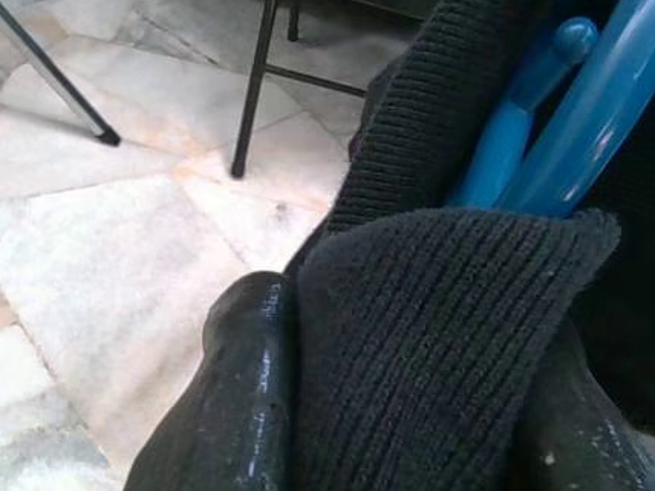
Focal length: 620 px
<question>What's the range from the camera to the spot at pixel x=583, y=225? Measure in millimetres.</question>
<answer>I'd estimate 65mm.</answer>
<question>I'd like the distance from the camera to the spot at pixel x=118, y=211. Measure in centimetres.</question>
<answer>I'd estimate 95.7cm.</answer>
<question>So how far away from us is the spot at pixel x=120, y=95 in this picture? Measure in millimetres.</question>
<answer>Maybe 1110mm.</answer>
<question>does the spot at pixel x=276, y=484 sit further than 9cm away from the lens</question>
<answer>No.</answer>
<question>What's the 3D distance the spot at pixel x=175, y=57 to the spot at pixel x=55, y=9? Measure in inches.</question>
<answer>It's about 10.2in.</answer>
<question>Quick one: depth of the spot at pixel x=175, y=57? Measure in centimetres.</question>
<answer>It's 120.1cm away.</answer>
